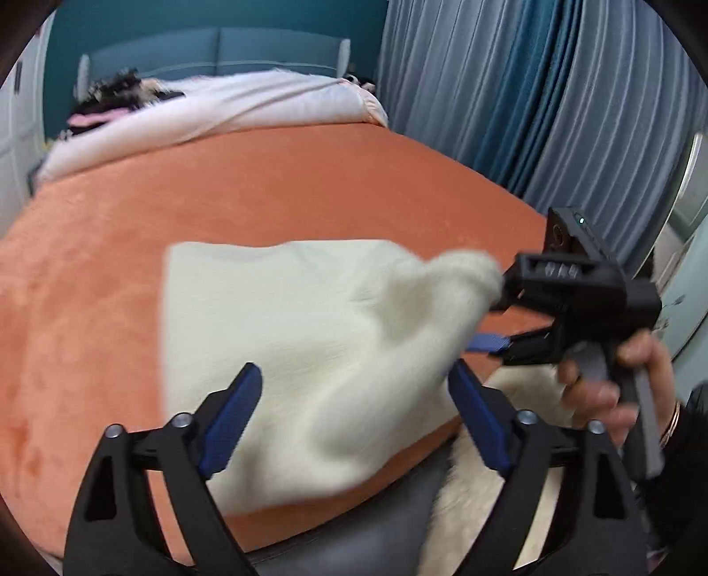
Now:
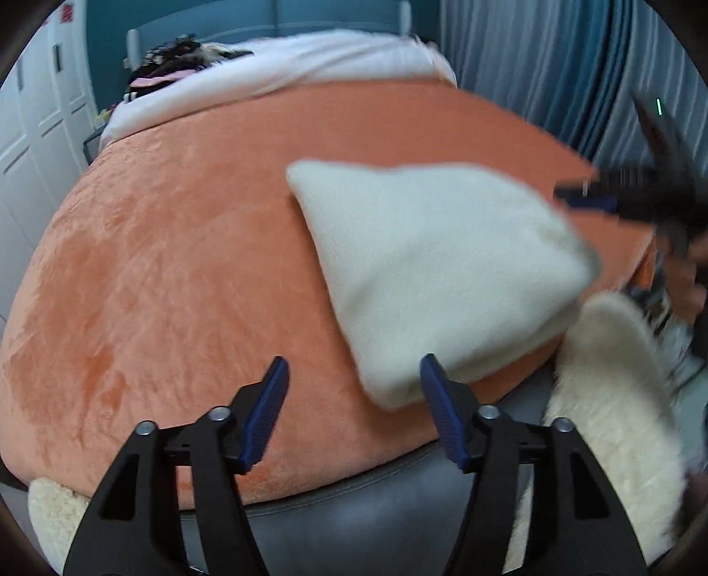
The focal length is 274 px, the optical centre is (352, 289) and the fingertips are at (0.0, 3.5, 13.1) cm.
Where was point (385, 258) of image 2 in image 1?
[214, 367]
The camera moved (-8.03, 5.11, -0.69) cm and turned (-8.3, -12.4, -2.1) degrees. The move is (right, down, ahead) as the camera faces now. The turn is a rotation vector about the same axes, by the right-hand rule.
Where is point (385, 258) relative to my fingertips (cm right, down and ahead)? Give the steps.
Match in image 1: (214, 367)
Lens distortion: too large to triangulate
Depth by eye ≈ 19.9 cm
Right of the camera = (x - centre x) · depth / focal length = (385 - 352) · 19.9 / 274 = 2.4 cm
Down from the camera = (y - centre y) · depth / focal length = (258 - 289) · 19.9 / 274 = -2.3 cm
From the fingertips = (right, down, depth) - fingertips = (2.4, -2.3, 19.9) - (0.0, 3.5, 13.1) = (2.4, -5.8, 6.8) cm
If I closed now, would that point be between the fingertips? no
